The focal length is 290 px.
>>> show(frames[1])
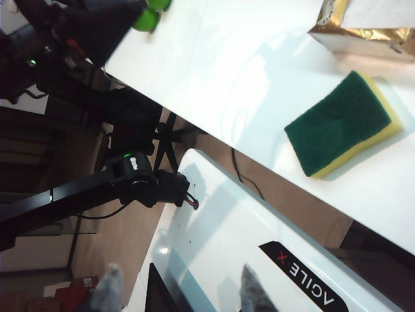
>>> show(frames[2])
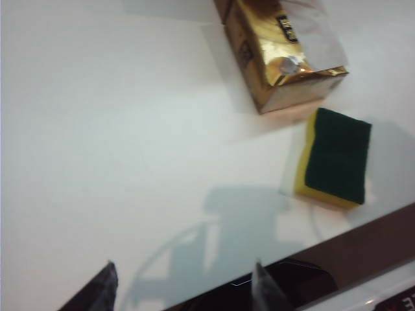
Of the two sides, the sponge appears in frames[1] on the right.
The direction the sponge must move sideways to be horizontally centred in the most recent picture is left.
